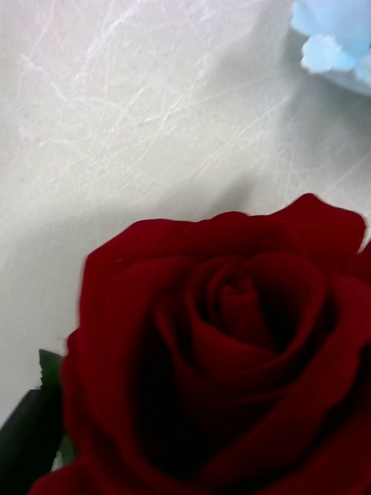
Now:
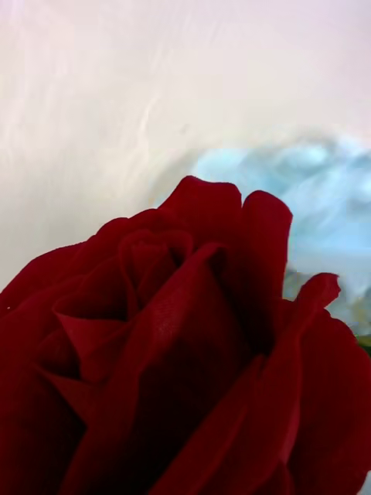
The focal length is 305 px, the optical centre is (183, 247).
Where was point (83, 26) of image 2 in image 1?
out of view
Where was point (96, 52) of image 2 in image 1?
out of view
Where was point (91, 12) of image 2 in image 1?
out of view
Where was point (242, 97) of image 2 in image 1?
out of view
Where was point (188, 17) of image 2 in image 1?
out of view
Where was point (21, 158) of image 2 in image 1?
out of view
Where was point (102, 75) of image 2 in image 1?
out of view
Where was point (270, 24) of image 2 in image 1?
out of view
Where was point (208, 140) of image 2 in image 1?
out of view
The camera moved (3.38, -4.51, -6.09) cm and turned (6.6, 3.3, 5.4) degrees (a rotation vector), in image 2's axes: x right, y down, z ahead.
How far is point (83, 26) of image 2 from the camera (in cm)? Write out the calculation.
In image 1: out of view, so can't triangulate
Estimated depth: about 13.0 cm
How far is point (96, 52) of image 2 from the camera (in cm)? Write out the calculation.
In image 1: out of view, so can't triangulate
Estimated depth: about 13.2 cm
